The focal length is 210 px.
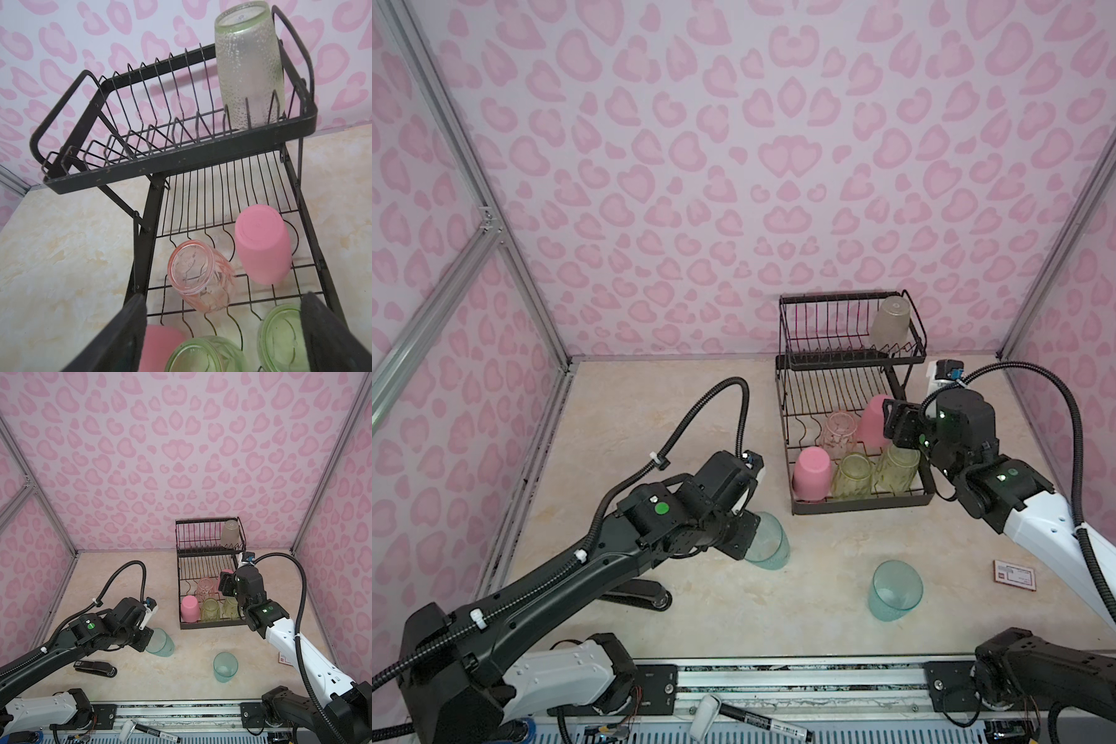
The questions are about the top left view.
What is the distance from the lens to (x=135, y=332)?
87mm

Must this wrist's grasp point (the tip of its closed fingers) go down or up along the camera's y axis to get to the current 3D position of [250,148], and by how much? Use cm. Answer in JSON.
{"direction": "up", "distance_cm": 8.1}

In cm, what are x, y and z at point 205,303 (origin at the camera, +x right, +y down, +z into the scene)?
(2.8, 14.3, 26.9)

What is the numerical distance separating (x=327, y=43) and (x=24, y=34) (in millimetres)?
559

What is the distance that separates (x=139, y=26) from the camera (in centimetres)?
39.3

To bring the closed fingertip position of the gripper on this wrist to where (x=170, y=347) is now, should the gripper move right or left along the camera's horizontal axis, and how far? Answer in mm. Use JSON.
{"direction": "left", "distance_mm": 31}

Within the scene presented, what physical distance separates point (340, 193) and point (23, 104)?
723 mm

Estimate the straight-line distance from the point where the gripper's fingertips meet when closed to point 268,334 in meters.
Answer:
0.14

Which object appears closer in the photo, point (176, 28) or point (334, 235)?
point (334, 235)

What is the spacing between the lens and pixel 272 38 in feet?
0.61

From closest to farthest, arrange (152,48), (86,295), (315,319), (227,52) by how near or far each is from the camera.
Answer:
1. (315,319)
2. (227,52)
3. (152,48)
4. (86,295)

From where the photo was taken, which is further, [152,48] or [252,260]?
[152,48]

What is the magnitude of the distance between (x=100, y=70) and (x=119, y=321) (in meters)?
0.49

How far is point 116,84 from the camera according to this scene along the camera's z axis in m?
0.36

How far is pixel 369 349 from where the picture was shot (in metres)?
0.22

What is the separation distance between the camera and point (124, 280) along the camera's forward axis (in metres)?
0.43

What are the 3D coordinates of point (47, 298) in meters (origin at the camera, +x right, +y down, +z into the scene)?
(-0.277, 0.216, 0.481)

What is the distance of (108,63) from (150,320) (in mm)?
455

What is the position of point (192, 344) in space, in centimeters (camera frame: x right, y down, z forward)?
(0.8, 15.4, 21.6)

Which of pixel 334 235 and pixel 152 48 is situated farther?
pixel 152 48

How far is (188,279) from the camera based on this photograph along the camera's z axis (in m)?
0.26

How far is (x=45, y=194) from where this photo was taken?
0.72 m

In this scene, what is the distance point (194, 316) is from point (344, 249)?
0.26 meters

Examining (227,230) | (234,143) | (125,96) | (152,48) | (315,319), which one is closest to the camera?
(315,319)

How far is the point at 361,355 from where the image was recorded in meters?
0.05

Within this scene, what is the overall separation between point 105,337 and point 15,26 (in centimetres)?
55.8

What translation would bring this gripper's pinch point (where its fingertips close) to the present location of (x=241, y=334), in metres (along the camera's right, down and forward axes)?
(0.062, 0.139, 0.182)
